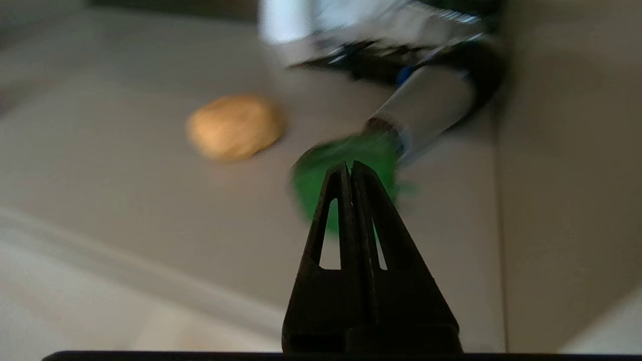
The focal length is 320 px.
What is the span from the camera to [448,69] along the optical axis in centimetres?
33.4

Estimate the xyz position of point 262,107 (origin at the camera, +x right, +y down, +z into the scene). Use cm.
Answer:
(-6.1, -7.5, 32.5)

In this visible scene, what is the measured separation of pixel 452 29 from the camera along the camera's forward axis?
1.569 feet

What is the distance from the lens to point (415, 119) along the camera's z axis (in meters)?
0.305

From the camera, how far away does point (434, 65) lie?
0.340 metres

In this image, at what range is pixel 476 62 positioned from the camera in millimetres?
340

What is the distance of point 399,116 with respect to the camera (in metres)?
0.302

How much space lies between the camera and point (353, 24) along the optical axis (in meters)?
0.507

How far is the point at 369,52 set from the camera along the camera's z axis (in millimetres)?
469

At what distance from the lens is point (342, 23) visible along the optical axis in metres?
0.509
